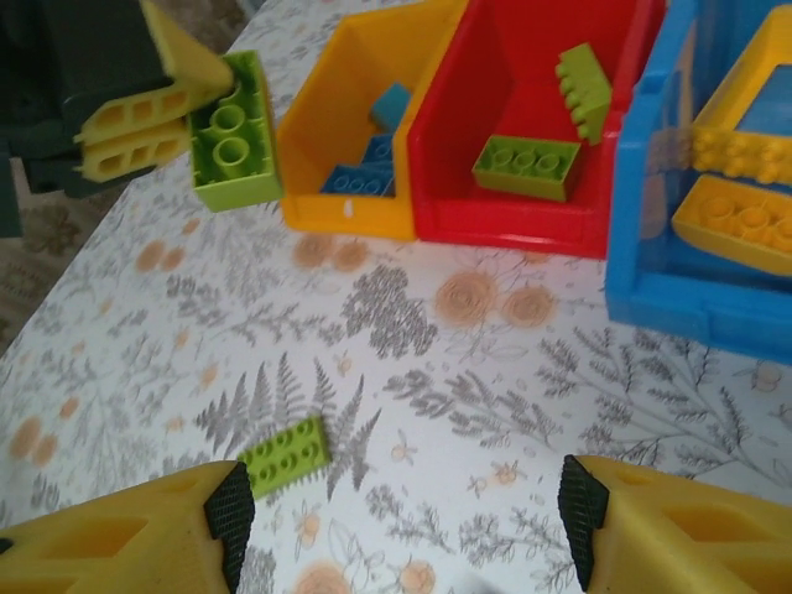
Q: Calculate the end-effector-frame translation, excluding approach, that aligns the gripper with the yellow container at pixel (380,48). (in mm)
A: 14 left and 89 up
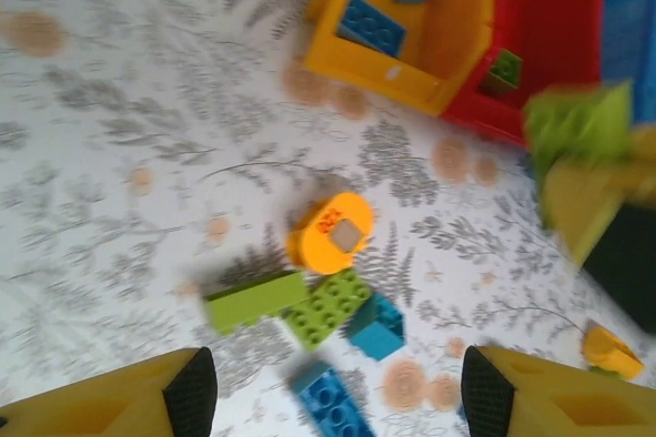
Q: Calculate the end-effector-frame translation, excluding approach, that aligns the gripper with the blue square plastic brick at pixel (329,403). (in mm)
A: 4 left and 176 down
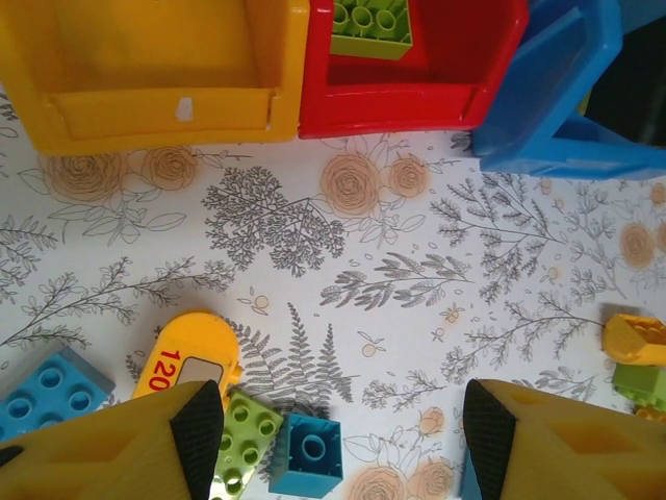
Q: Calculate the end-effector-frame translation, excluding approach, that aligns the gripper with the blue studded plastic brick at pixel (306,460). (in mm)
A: 18 left and 120 down
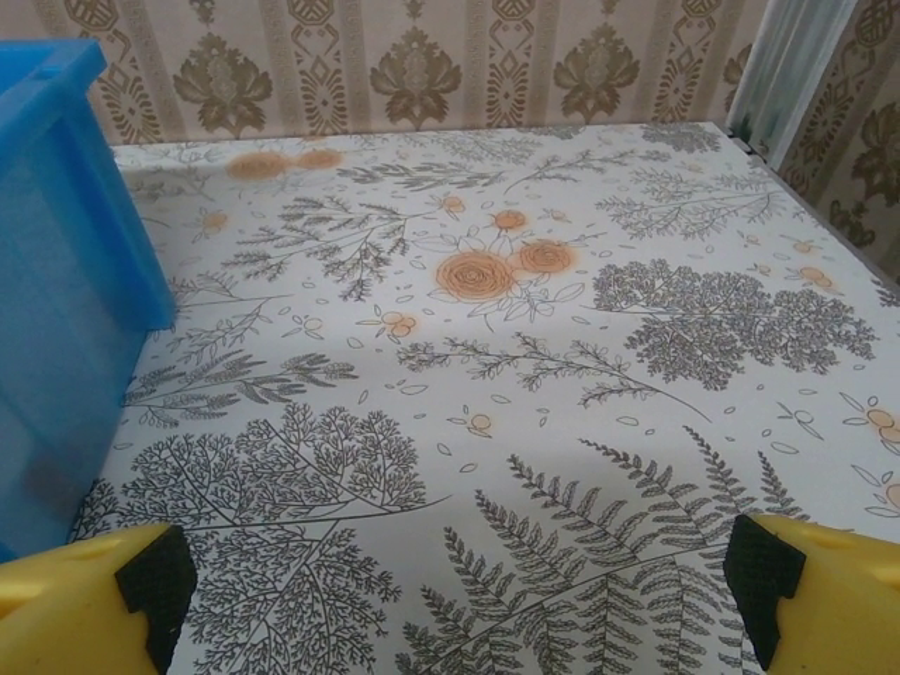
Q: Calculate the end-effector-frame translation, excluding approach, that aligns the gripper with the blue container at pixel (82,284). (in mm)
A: 133 left and 7 up
